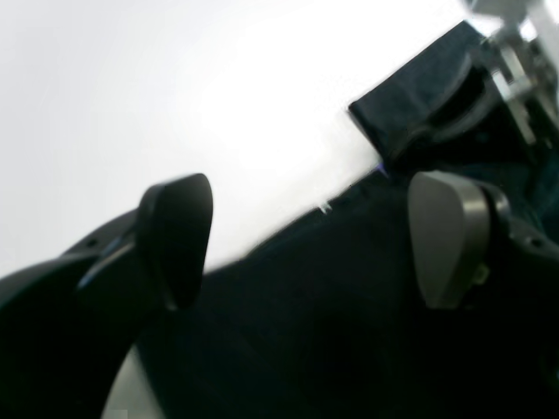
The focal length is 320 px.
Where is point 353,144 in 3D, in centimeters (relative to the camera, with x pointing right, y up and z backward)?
(5.8, 5.1, -24.2)

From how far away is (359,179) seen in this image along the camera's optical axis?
8.97 inches

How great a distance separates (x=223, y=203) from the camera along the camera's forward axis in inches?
8.78

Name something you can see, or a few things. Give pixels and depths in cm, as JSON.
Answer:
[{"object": "cloth", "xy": [320, 326], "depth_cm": 19.1}]

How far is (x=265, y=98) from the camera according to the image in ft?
0.85

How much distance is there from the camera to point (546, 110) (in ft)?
0.50

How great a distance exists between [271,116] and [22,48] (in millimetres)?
213

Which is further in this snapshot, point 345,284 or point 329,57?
point 329,57

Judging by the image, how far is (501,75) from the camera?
17.6 cm

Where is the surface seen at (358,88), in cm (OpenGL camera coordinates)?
(6.7, 10.3, -26.3)

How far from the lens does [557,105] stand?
5.84 inches

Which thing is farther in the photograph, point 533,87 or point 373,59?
point 373,59

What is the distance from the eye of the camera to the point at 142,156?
0.781 feet

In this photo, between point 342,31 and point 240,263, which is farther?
point 342,31

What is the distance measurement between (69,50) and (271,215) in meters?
0.22

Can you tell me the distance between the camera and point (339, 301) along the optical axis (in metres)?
0.19

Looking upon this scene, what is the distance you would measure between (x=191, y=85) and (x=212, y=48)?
0.04m

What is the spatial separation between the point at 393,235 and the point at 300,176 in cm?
7.9
